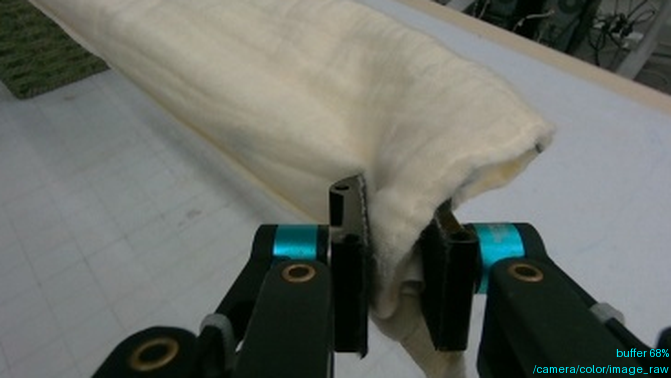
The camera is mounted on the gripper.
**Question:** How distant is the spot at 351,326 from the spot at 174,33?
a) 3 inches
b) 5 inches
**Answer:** b

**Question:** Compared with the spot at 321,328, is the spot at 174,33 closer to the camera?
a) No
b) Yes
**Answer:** a

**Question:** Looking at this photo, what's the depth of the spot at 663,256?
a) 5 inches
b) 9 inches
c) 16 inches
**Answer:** b

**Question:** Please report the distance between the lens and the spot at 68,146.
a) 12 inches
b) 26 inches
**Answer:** a

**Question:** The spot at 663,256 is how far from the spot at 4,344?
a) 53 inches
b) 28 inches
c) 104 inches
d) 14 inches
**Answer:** d

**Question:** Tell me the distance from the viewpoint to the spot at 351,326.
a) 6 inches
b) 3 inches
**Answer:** b

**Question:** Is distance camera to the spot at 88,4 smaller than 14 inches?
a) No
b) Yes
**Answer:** b

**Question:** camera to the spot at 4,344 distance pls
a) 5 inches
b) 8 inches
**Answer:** b

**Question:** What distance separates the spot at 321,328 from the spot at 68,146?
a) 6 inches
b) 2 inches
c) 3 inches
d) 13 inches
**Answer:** d

